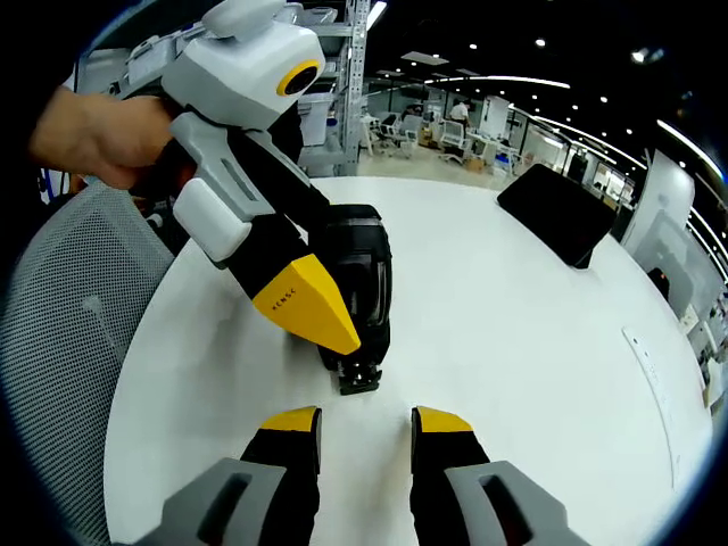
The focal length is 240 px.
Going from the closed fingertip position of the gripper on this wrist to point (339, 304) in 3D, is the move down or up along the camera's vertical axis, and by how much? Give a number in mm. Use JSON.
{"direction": "up", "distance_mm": 56}

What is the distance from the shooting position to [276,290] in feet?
0.289

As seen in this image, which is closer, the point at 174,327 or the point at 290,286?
the point at 290,286

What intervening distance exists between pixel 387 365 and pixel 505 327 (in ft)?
0.388

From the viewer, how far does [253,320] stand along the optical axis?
17.9 cm

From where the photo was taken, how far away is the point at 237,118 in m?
0.085

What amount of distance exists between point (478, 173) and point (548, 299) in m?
3.748

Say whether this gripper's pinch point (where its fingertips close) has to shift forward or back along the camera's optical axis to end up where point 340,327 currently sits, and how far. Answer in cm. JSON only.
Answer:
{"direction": "back", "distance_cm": 2.6}

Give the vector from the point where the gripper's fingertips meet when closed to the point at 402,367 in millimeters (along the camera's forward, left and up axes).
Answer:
(33, -20, 8)

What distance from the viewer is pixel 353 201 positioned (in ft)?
1.180

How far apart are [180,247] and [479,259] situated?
0.403 metres

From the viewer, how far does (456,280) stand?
0.233 metres

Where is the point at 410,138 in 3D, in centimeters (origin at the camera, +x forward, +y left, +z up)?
(315.8, -65.9, 234.1)

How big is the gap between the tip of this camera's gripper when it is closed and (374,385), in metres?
0.017

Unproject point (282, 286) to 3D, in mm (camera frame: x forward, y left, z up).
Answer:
(87, 32, 1)

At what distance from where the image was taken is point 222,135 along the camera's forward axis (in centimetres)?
8.2

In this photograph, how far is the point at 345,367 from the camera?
13.9 centimetres

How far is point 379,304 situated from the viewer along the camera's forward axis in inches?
4.83

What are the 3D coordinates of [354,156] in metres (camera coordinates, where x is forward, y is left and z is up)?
(0.788, 0.048, 0.489)

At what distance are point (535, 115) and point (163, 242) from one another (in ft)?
19.592

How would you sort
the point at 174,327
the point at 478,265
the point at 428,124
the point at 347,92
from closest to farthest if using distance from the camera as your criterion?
1. the point at 174,327
2. the point at 478,265
3. the point at 347,92
4. the point at 428,124

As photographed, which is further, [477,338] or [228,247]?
[477,338]

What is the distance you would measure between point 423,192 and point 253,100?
38.4cm

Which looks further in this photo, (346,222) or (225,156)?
(346,222)

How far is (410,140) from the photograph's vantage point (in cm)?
317.2

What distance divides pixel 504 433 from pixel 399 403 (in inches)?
3.10

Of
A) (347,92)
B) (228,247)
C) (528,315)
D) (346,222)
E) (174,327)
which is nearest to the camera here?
(228,247)
